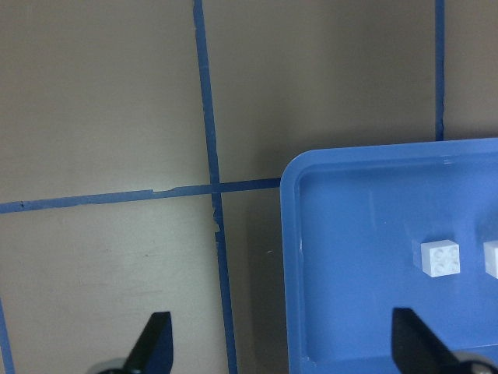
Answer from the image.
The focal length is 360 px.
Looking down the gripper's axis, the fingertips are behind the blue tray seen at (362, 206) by 9.0 in.
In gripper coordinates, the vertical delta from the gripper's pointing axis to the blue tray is 0.5 in up.
